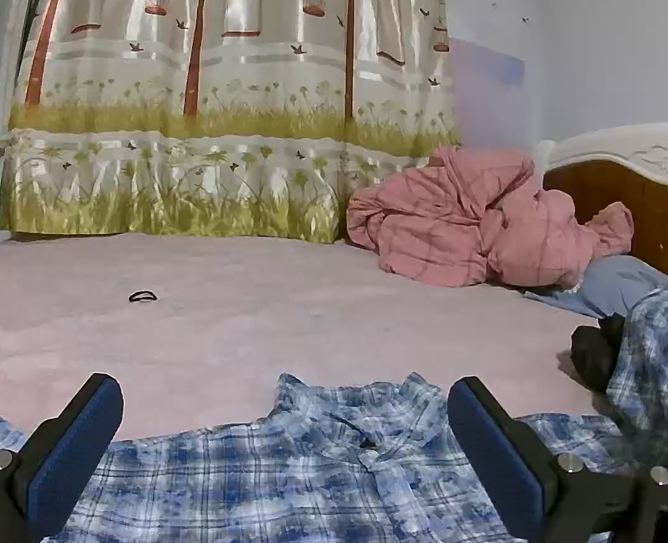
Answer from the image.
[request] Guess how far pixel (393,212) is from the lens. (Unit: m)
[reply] 1.091 m
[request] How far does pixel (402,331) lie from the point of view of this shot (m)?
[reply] 0.619 m
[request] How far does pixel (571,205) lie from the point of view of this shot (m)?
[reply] 0.874 m
